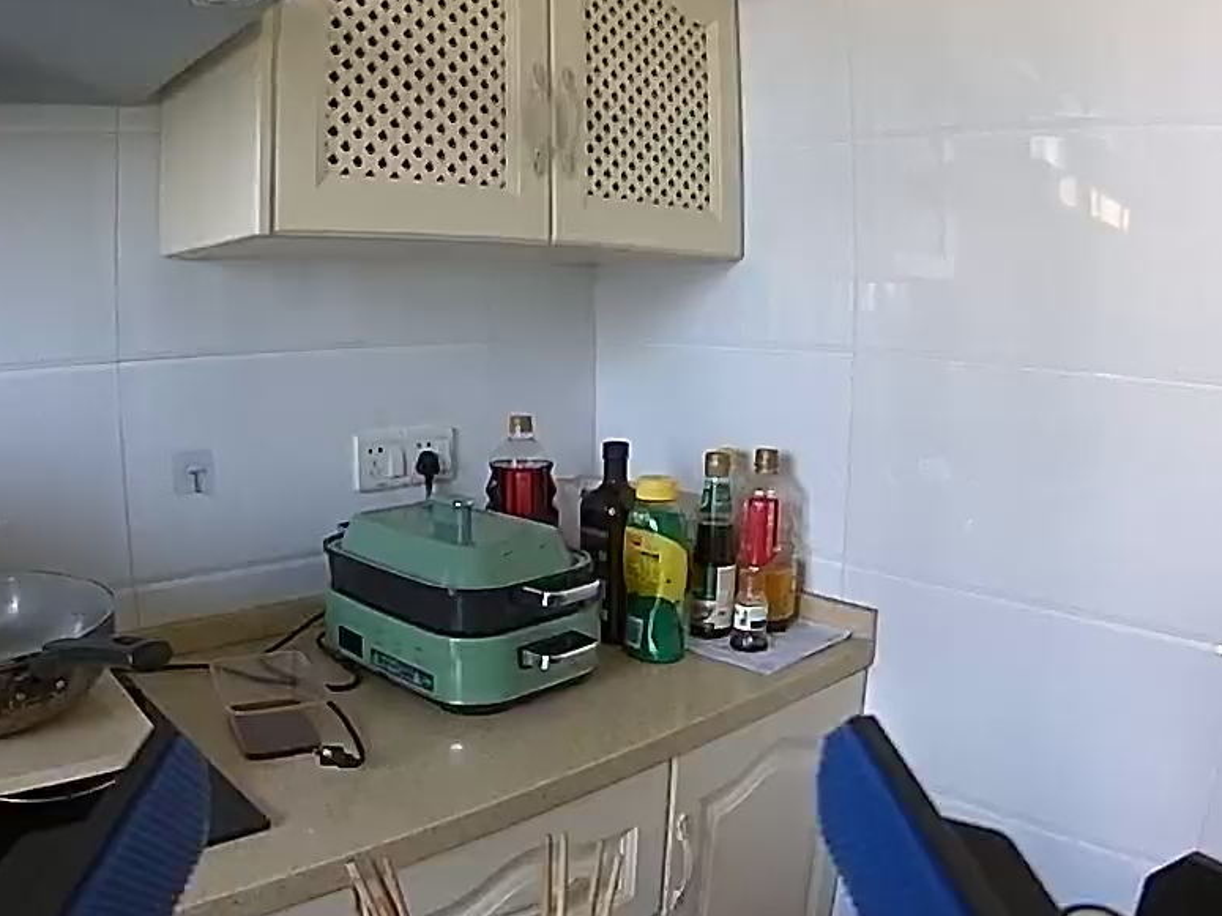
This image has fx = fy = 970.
Q: How about the green appliance seen at column 451, row 598, does it exceed 0.4 metres across?
A) Yes
B) No
A: B)
Q: From this vantage point, how far off is the green appliance seen at column 451, row 598?
A) 0.705 metres
B) 1.038 metres
A: B)
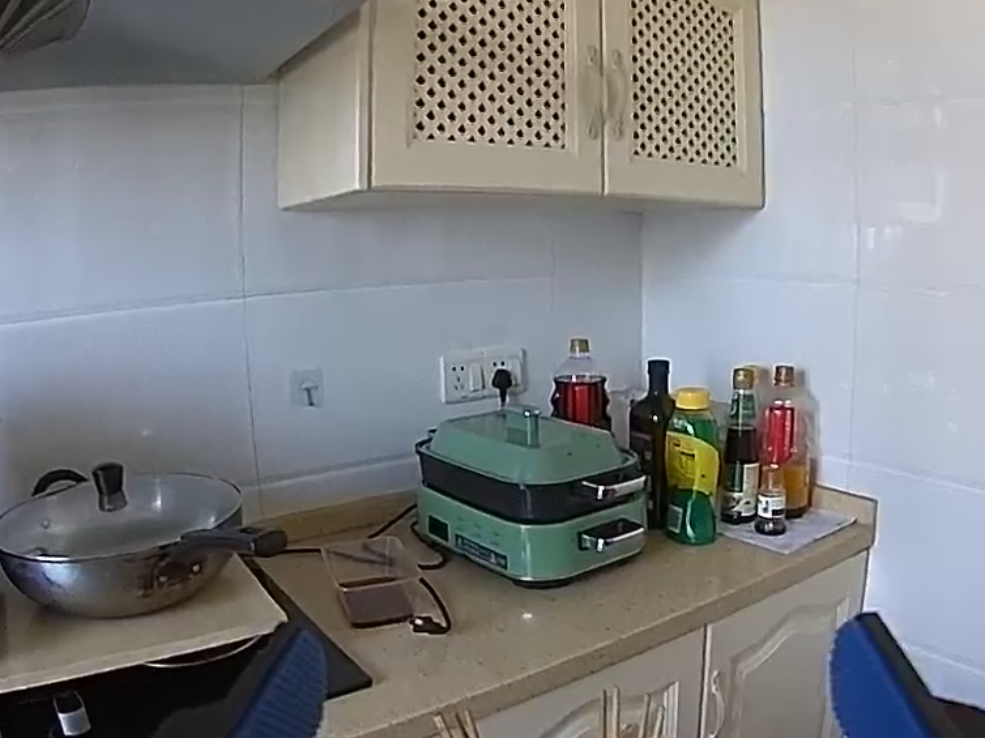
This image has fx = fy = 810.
Q: From this vantage point, how far off is the green appliance seen at column 534, row 497?
A) 0.663 metres
B) 1.031 metres
A: B)
